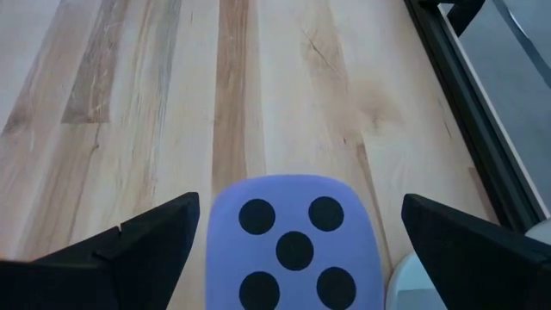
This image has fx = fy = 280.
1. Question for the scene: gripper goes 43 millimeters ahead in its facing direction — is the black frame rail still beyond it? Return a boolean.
True
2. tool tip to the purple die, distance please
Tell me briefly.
About 30 millimeters from the purple die.
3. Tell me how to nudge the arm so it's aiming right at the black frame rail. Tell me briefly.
About 175 millimeters right and 54 millimeters down.
